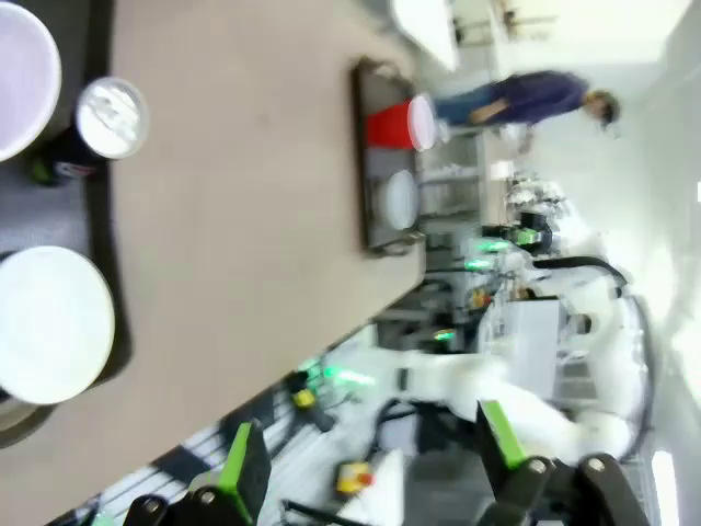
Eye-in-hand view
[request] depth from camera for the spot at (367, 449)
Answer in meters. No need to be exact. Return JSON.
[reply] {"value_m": 1.14}
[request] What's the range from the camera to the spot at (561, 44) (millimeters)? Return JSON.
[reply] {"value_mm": 2779}
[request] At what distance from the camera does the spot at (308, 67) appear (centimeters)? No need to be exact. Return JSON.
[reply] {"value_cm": 56}
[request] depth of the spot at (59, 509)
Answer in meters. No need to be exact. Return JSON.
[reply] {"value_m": 0.24}
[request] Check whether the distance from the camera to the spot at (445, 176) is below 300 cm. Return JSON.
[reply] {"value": true}
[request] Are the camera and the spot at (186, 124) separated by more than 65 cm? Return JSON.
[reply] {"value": false}
